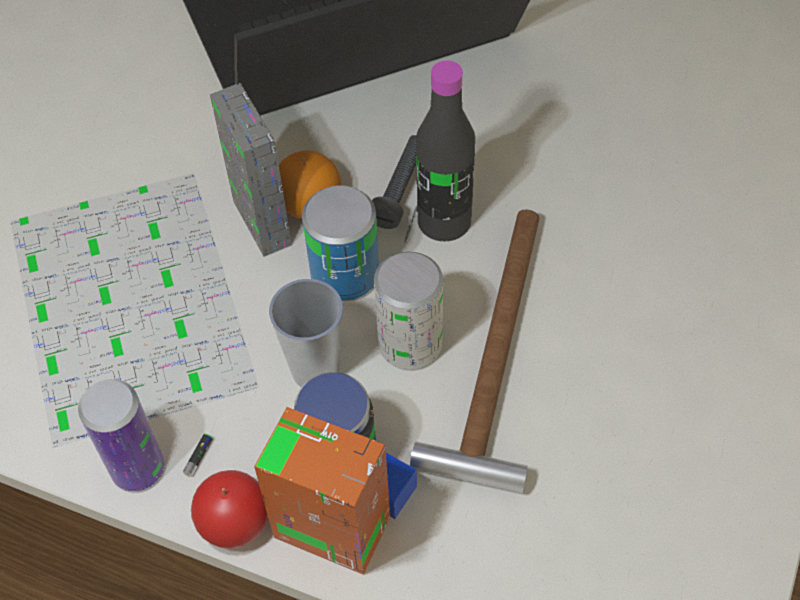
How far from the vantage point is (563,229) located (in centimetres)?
131.4

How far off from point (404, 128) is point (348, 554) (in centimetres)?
54.2

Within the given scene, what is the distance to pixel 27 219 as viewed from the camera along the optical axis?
4.385 ft

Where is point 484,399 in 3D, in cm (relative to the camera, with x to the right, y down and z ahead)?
(8.3, 9.7, 117.1)

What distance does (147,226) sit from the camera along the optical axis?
4.356 ft

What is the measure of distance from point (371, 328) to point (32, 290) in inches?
14.50

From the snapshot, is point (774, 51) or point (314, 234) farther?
point (774, 51)

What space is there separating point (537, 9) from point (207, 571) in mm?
1112

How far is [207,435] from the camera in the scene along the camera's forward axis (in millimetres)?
1172

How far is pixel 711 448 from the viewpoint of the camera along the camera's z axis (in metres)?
1.164

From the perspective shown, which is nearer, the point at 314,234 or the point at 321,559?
the point at 321,559

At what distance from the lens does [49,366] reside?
48.46 inches

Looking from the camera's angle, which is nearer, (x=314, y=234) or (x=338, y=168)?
(x=314, y=234)

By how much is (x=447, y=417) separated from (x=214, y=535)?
10.24 inches

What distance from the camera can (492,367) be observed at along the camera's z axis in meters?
1.190

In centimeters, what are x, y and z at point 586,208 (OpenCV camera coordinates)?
(20.7, -10.2, 132.9)

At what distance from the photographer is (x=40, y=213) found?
4.399 ft

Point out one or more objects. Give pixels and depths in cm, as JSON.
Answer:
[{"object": "can", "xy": [342, 240], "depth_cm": 117.7}]
